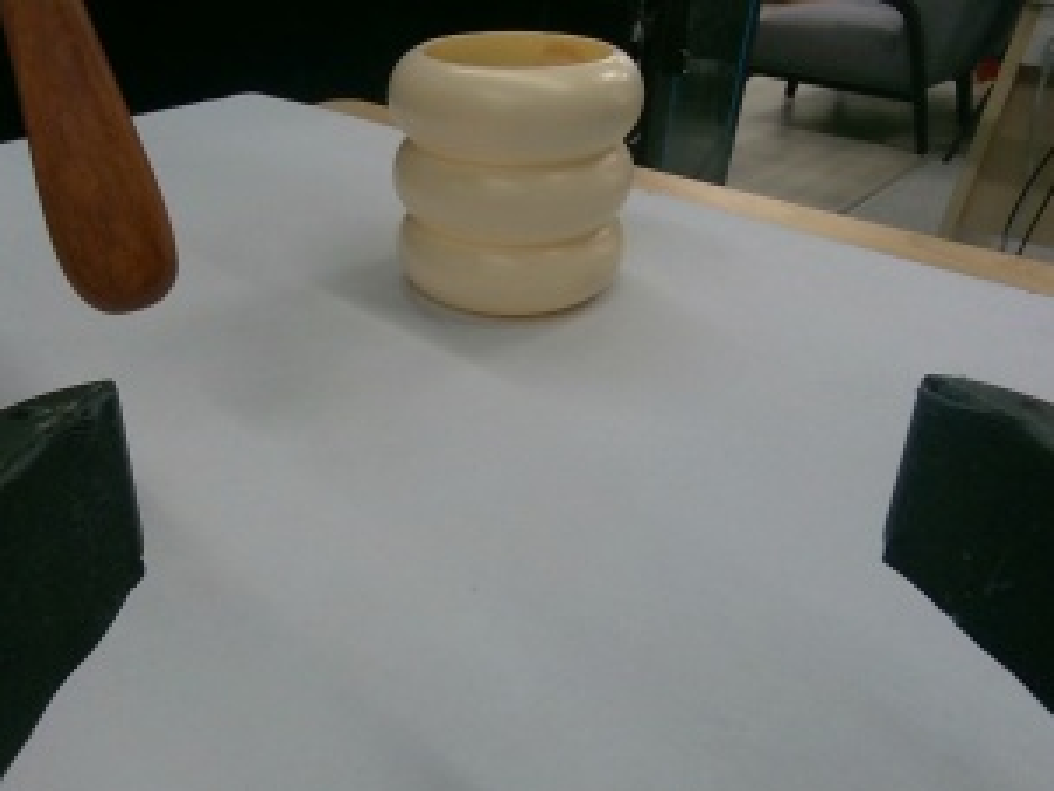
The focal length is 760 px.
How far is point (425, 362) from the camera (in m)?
0.300
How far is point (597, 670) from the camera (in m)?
0.183
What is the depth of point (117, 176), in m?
0.184
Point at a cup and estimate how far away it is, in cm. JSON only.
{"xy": [512, 103], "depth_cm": 27.3}
